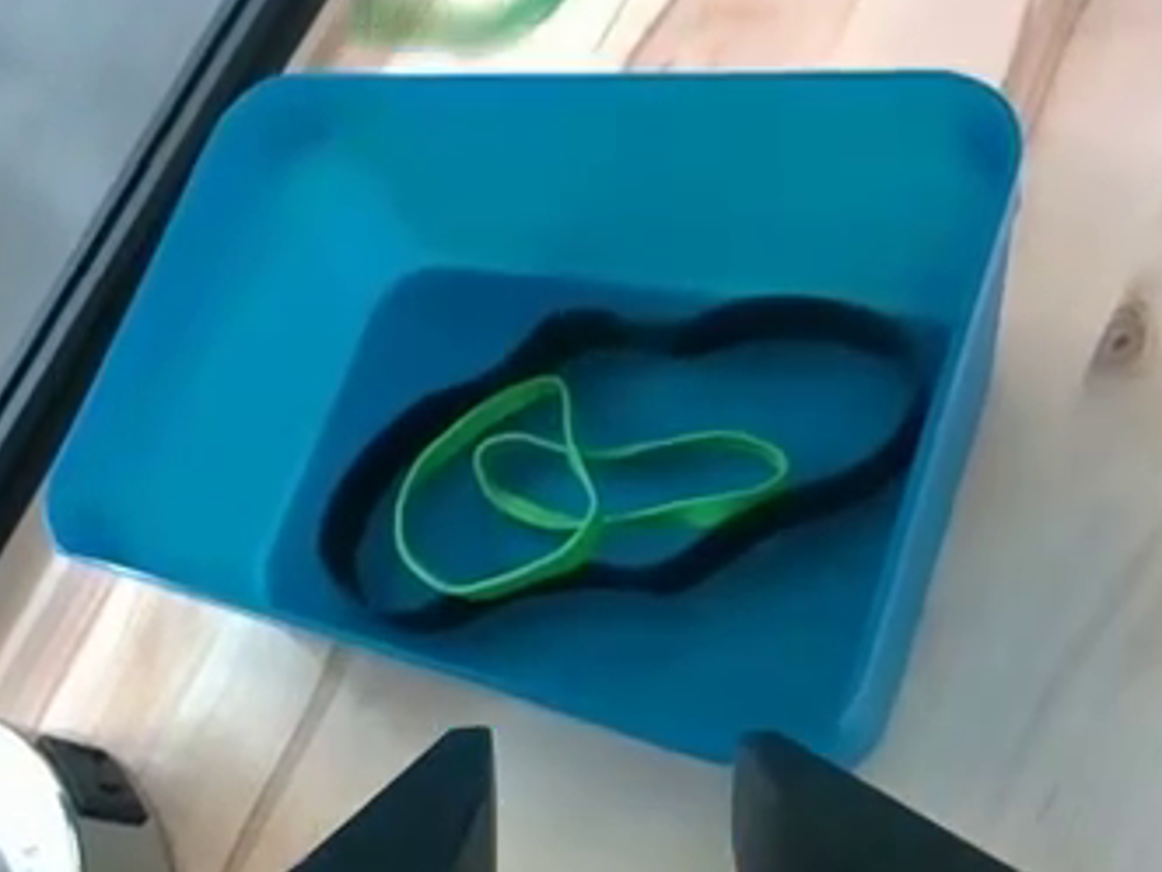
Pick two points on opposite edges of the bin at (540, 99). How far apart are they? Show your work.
True size ≈ 13.7 cm
Edge pixels: (445, 674), (626, 74)
Size in pixels = √((626 - 445)² + (674 - 74)²) = 627 px
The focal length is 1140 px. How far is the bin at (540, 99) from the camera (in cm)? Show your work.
Depth = focal length · true size / size in pixels = 1140 · 13.7 / 627 = 24.9 cm
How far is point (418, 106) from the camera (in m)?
0.258
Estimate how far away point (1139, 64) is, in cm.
25.1
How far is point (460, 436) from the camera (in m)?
0.282
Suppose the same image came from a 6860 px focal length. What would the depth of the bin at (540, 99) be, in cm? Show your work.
Depth = focal length · true size / size in pixels = 6860 · 13.7 / 627 = 149.9 cm
